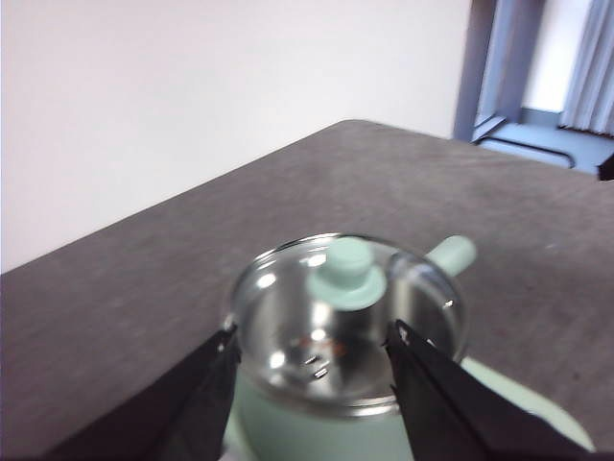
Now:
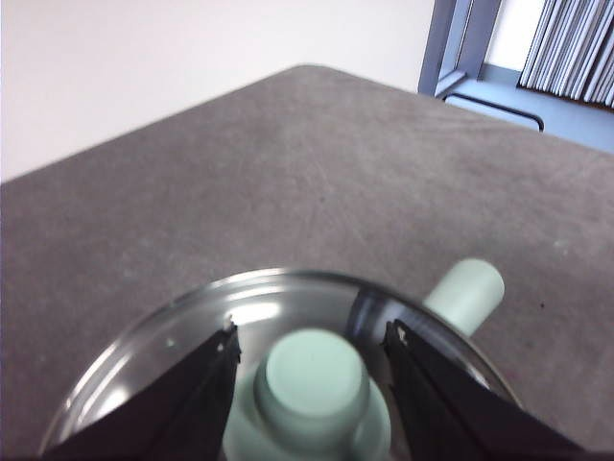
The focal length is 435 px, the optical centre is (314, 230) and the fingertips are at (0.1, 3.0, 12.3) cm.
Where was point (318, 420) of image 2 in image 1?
[350, 262]
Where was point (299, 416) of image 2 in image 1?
[343, 261]
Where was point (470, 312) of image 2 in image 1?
[451, 263]
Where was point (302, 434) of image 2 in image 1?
[344, 269]
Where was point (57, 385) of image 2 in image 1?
[188, 333]
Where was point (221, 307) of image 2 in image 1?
[302, 255]
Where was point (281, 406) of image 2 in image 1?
[334, 259]
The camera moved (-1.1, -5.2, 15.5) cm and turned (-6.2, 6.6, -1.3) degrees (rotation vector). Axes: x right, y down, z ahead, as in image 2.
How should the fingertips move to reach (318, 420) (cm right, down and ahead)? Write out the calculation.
Match in image 1: (350, 262)
Lens distortion: small
Without the rotation = (350, 262) rotated by (6.2, -6.6, 1.3) degrees = (300, 215)
Shift in y = 215 - 420 = -205 px
Pixels from centre = 215 - 230 = -15 px
Depth = (focal length * move down - pixels from centre * move ahead) / shift = (435 * (-5.2) - (-15) * 15.5) / (-205) = (-2262 - (-232.5)) / (-205) = -2029.5 / (-205) = 9.9 cm
Right of the camera = (x - centre x) * depth / focal length = (318 - 314) * 9.9 / 435 = 0.1 cm
Down from the camera = (y - centre y) * depth / focal length = (420 - 230) * 9.9 / 435 = 4.3 cm
Offset = (right, down, depth) - fingertips = (0.1, 4.3, 9.9) - (0.1, 3.0, 12.3) = (0.0, 1.3, -2.4) cm
Between the fingers? maybe
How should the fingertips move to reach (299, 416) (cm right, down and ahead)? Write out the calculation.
Match in image 1: (343, 261)
Lens distortion: small
Without the rotation = (343, 261) rotated by (6.2, -6.6, 1.3) degrees = (293, 214)
Shift in y = 214 - 416 = -202 px
Pixels from centre = 214 - 230 = -16 px
Depth = (focal length * move down - pixels from centre * move ahead) / shift = (435 * (-5.2) - (-16) * 15.5) / (-202) = (-2262 - (-248)) / (-202) = -2014 / (-202) = 10.0 cm
Right of the camera = (x - centre x) * depth / focal length = (299 - 314) * 10.0 / 435 = -0.3 cm
Down from the camera = (y - centre y) * depth / focal length = (416 - 230) * 10.0 / 435 = 4.3 cm
Offset = (right, down, depth) - fingertips = (-0.3, 4.3, 10.0) - (0.1, 3.0, 12.3) = (-0.4, 1.3, -2.3) cm
Between the fingers? maybe
